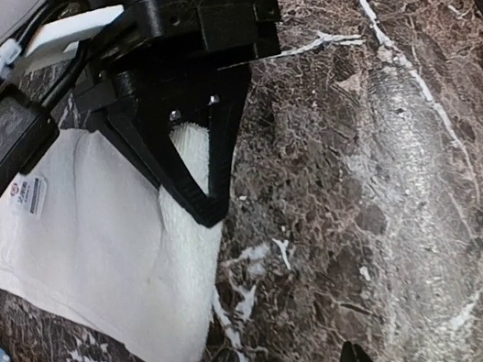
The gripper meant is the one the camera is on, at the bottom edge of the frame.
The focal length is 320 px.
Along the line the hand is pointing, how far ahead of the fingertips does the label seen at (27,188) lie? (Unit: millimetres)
about 113 mm

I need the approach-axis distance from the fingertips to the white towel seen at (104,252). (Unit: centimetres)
about 8.0 cm

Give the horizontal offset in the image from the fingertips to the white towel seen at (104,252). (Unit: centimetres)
left: 11.5 cm

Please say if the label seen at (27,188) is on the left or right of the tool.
left

